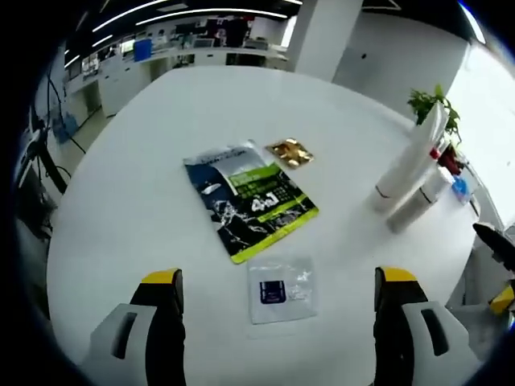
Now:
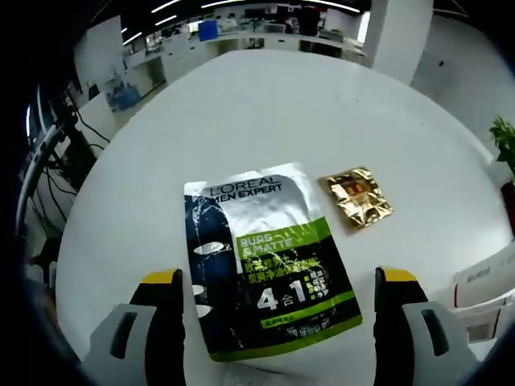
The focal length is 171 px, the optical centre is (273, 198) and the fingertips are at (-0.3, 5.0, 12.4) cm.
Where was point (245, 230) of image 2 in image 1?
[231, 174]
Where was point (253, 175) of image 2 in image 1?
[225, 148]
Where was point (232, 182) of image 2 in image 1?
[214, 154]
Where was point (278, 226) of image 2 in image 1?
[250, 169]
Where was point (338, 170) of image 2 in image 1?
[275, 141]
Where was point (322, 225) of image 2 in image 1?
[274, 167]
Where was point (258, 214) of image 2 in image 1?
[236, 166]
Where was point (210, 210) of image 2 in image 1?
[206, 169]
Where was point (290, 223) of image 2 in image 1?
[256, 168]
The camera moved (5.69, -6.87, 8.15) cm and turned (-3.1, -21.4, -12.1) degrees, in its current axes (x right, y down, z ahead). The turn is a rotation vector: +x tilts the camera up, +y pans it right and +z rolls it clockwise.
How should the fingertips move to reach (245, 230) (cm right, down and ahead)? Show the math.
Same point in image 1: (231, 174)
Lens distortion: small
Corrected for the turn = (231, 174) rotated by (3.1, 21.4, 12.1) degrees = (302, 163)
Shift in y = 163 - 230 = -67 px
Pixels from centre = 163 - 198 = -35 px
Depth = (focal length * move down - pixels from centre * move ahead) / shift = (171 * (-6.87) - (-35) * 8.15) / (-67) = (-1174.77 - (-285.25)) / (-67) = -889.52 / (-67) = 13.3 cm
Right of the camera = (x - centre x) * depth / focal length = (245 - 273) * 13.3 / 171 = -2.2 cm
Down from the camera = (y - centre y) * depth / focal length = (230 - 198) * 13.3 / 171 = 2.5 cm
From the fingertips = (right, down, depth) - fingertips = (-2.2, 2.5, 13.3) - (-0.3, 5.0, 12.4) = (-1.9, -2.5, 0.9) cm
Between the fingers? no
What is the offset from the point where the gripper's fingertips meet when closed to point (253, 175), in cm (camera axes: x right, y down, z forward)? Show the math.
Same point in image 1: (225, 148)
Lens distortion: too large to triangulate
Estimated depth ~ 16.1 cm
Right of the camera = (x - centre x) * depth / focal length = (253 - 273) * 16.1 / 171 = -1.9 cm
Down from the camera = (y - centre y) * depth / focal length = (175 - 198) * 16.1 / 171 = -2.2 cm
From the fingertips = (right, down, depth) - fingertips = (-1.9, -2.2, 16.1) - (-0.3, 5.0, 12.4) = (-1.6, -7.2, 3.7) cm
Between the fingers? no
